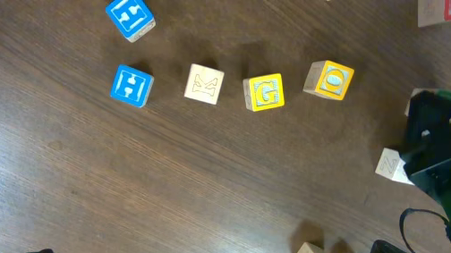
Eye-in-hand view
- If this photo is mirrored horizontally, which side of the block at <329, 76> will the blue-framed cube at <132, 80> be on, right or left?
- right
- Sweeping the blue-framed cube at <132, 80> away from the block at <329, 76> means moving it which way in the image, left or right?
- left
